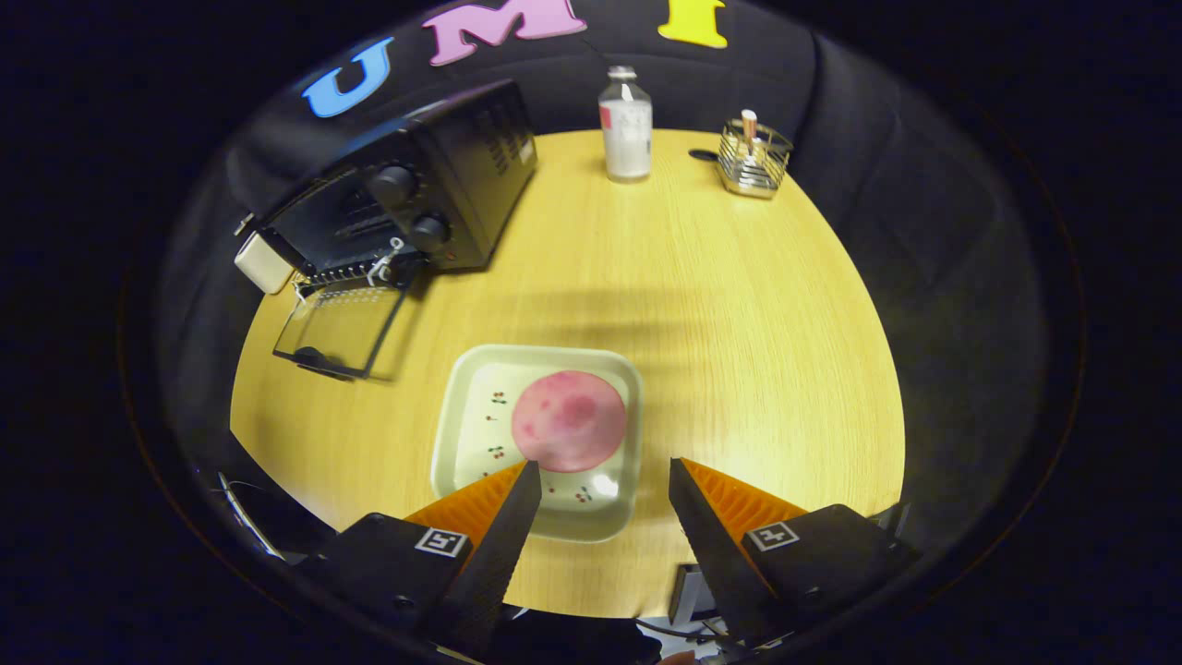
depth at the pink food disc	8.0 in
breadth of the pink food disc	3.2 in
